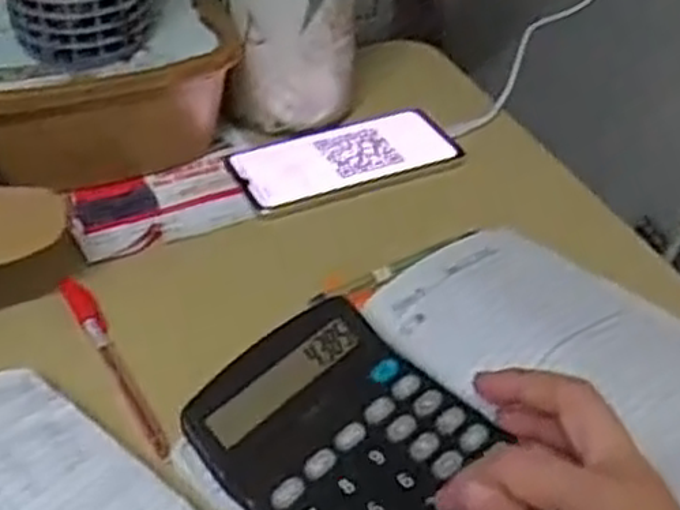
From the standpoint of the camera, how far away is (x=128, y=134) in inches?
24.21

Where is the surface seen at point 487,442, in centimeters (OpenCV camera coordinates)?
(7.1, 9.1, 44.5)

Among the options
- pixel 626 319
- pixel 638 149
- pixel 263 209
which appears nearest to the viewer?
pixel 626 319

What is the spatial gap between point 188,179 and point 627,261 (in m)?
0.30

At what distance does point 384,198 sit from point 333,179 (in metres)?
0.04

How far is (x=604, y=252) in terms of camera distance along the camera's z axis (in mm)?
589

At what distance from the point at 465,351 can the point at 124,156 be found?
10.90 inches

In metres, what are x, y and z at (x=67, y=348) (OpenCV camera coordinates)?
(-0.154, 0.053, 0.516)

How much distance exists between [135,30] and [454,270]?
25.7cm

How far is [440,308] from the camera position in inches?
20.03

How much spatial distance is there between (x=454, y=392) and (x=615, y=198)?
71.6 centimetres

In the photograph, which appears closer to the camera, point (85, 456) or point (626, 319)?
point (85, 456)

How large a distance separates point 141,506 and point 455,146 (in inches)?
13.88

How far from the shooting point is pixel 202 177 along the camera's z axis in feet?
2.08

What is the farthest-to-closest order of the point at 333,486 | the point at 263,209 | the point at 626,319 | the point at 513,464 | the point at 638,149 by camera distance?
the point at 638,149 > the point at 263,209 > the point at 626,319 > the point at 333,486 > the point at 513,464

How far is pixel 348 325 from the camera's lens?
474 mm

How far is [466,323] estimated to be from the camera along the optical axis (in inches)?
19.90

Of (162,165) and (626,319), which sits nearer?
(626,319)

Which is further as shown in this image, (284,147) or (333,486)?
(284,147)

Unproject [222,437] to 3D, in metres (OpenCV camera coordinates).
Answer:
(-0.054, 0.083, 0.421)

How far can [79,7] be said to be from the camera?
21.92 inches

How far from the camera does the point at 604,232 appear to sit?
60.3 centimetres

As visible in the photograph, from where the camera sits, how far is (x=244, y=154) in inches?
25.57
